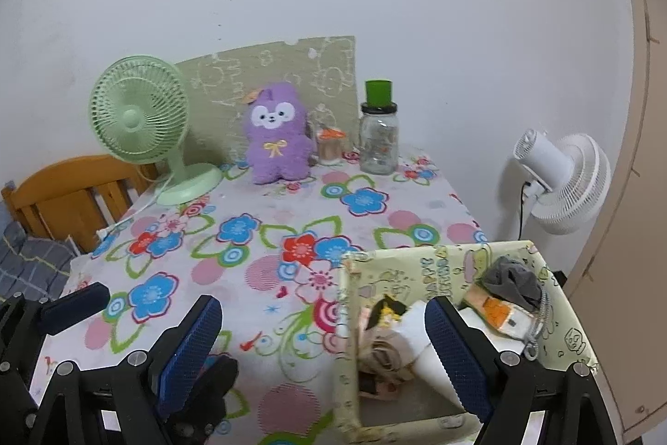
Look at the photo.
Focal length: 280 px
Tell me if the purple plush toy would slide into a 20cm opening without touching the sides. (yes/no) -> Yes.
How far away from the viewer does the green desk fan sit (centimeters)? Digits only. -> 38.3
